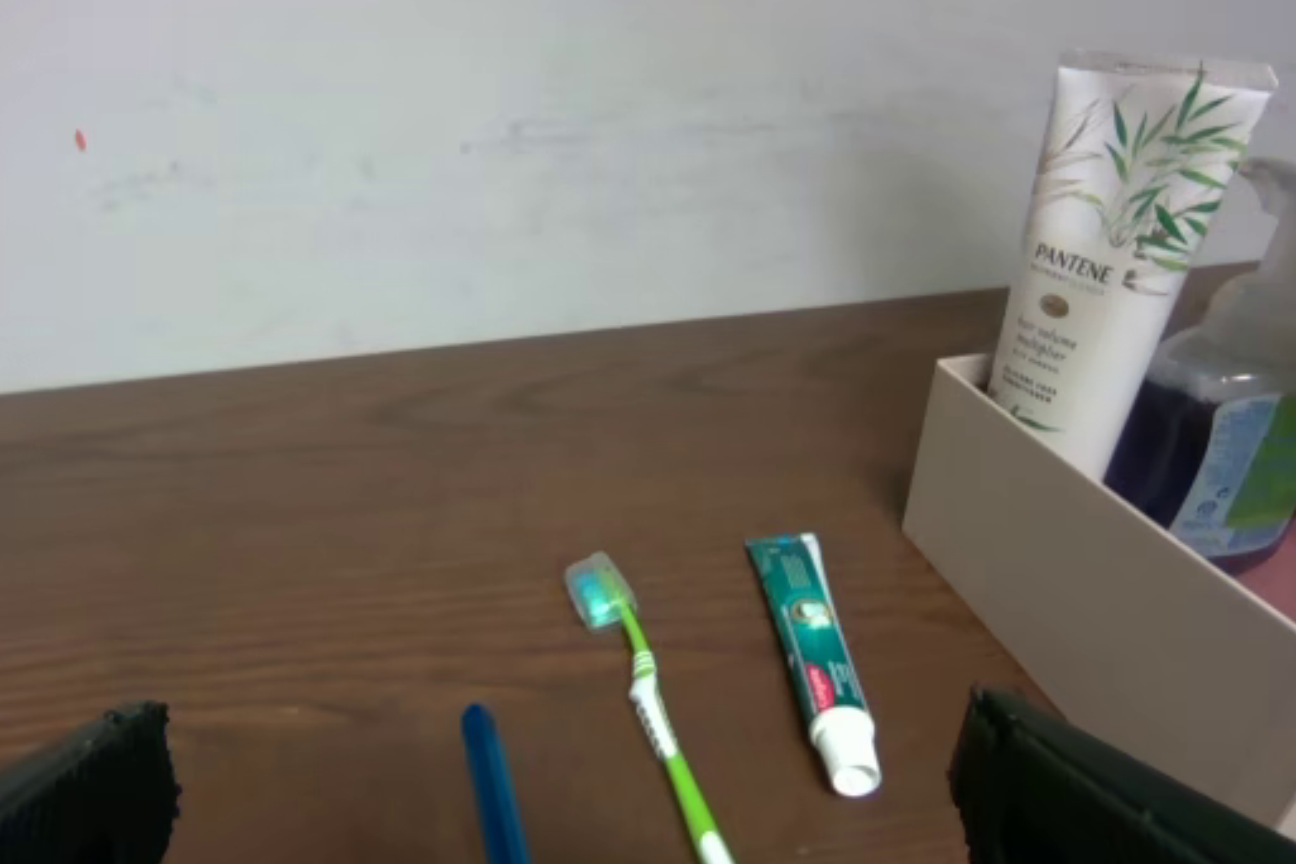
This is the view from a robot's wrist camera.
The true length of the white Pantene tube @ (1155, 117), not its pixel size, is 13cm.
Along the camera's viewing axis, the white Pantene tube @ (1155, 117) is 26cm out.
A grasp on the small toothpaste tube @ (784, 557) requires a jaw opening of about 2cm.
